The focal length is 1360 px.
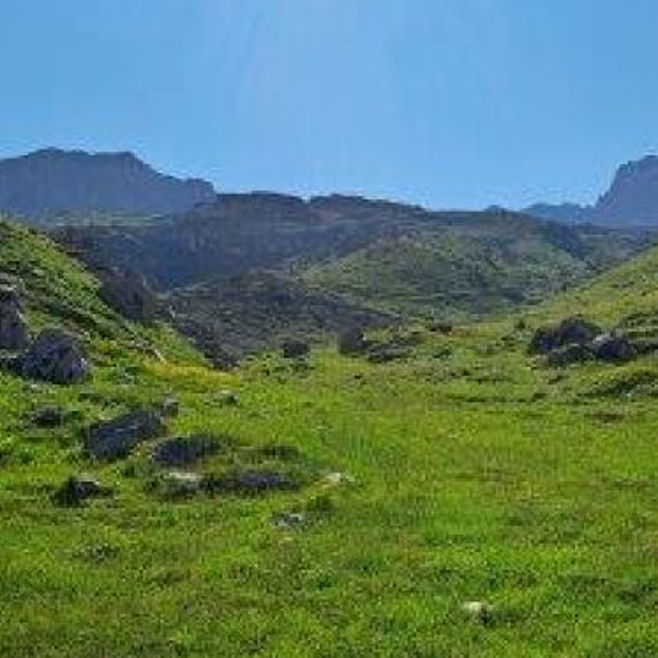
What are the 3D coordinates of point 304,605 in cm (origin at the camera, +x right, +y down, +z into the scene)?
(-46, 521, 2542)

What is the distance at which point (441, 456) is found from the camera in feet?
145

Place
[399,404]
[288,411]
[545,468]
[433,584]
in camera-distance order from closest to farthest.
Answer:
[433,584] < [545,468] < [288,411] < [399,404]

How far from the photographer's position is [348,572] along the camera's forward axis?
27597 mm

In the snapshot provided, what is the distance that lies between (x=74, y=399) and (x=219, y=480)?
12879mm

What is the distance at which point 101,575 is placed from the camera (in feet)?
92.5

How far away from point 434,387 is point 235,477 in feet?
136

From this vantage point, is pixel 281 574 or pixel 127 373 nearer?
pixel 281 574

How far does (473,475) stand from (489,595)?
1446 centimetres

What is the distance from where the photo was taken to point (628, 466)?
137ft

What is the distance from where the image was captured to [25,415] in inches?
1760

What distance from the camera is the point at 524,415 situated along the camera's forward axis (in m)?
59.9

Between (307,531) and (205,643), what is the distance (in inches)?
341

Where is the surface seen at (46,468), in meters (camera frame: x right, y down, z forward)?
(-8.07, 3.99, 38.83)

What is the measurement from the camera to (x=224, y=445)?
40400 mm

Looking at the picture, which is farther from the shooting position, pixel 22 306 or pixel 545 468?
pixel 22 306

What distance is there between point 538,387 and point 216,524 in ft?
142

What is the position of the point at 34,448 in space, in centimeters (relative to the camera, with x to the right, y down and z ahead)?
(-886, 361, 4084)

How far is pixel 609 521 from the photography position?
32416mm

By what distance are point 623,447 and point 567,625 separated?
78.8ft

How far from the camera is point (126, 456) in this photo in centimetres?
4059

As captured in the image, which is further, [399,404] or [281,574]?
[399,404]

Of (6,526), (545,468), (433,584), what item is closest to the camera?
(433,584)
